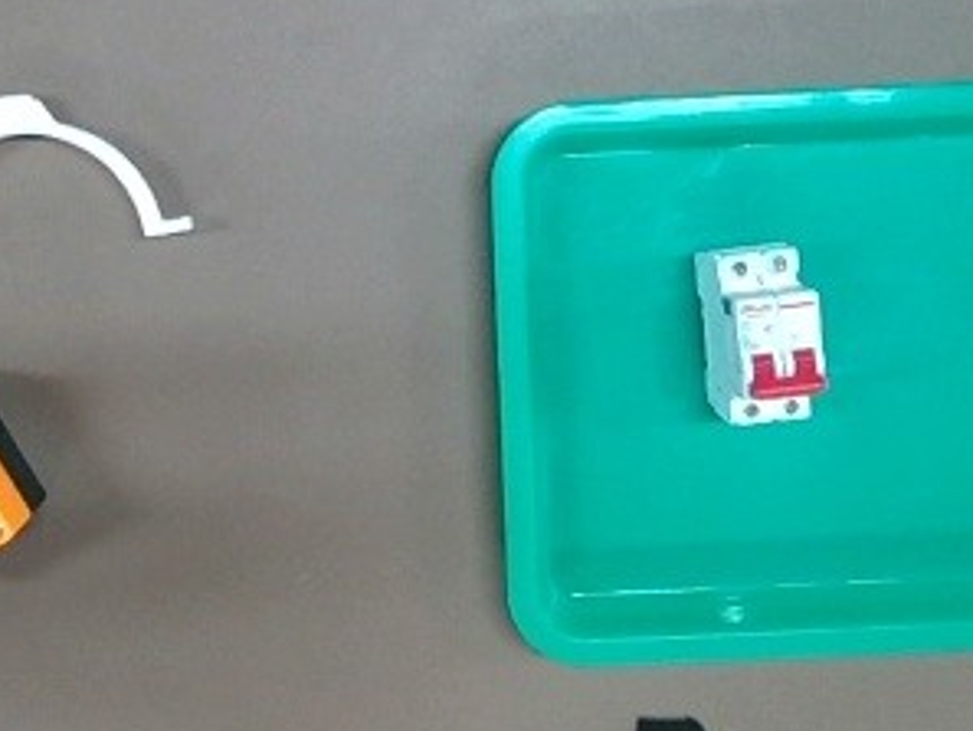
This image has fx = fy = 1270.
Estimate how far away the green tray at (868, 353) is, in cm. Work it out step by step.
Real span: about 26.1 cm
Endpoints: (856, 91), (882, 651)
Span in the image = sqrt((882 - 856)^2 + (651 - 91)^2) = 561 px
Depth = focal length * real span / span in the image = 1270 * 26.1 / 561 = 59.1 cm
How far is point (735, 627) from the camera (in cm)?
59.6
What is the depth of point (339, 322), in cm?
60.8
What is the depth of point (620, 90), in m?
0.59
